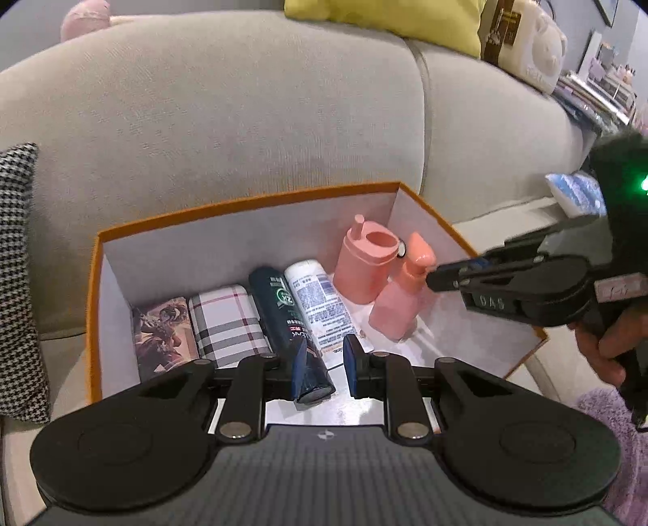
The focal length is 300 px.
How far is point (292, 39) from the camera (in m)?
0.260
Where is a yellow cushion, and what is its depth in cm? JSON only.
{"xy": [444, 22], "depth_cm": 33.3}
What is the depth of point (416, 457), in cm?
5.0
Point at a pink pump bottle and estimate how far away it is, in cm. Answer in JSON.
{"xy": [397, 306], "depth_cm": 27.4}
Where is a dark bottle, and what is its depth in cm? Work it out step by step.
Position in the image: (282, 318)
Opposite edges: (269, 342), (305, 326)
Size in the image = √((305 − 269)² + (342 − 326)²) = 39 px
Real size ≈ 3.5 cm
Depth = focal length × real size / size in the image = 300 × 3.5 / 39 = 26.9 cm
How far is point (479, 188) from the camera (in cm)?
50.0
